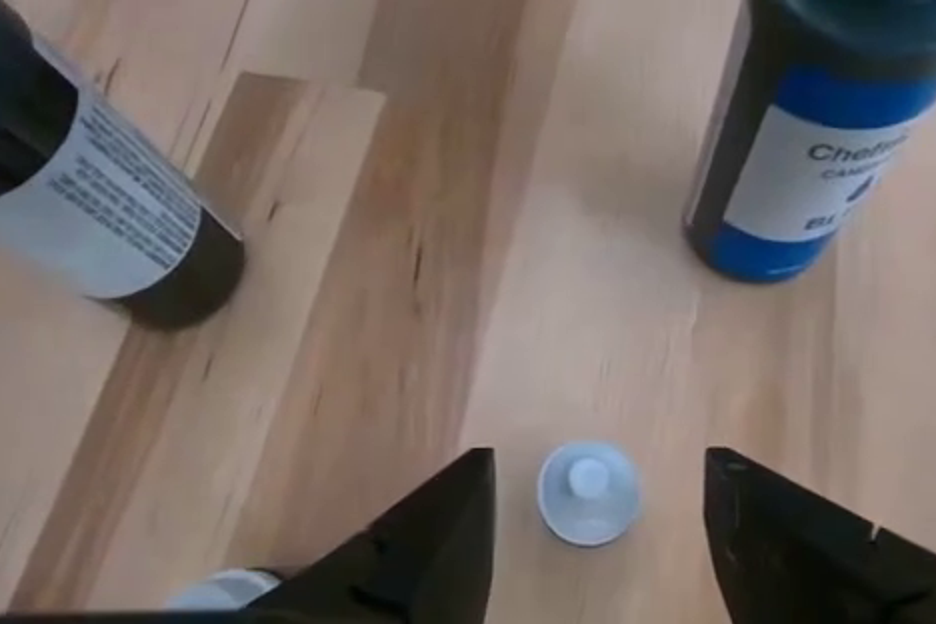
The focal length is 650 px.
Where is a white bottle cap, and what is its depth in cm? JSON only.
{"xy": [229, 589], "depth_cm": 10.8}
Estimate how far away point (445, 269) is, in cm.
16.0
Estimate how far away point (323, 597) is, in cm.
6.0
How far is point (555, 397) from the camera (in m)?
0.15
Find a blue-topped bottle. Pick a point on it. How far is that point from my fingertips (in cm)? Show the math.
Where the fingertips would meet: at (607, 472), depth: about 10.9 cm
Blue-topped bottle: at (843, 67), depth: about 8.9 cm
Ahead = object depth - fingertip depth = 8.9 - 10.9 = -2.0 cm
Right of the fingertips: about 3.1 cm
Down from the fingertips: about -5.9 cm
Straight-line distance = sqrt(ahead^2 + right^2 + down^2) = sqrt((-2.0)^2 + 3.1^2 + (-5.9)^2) = 7.0 cm
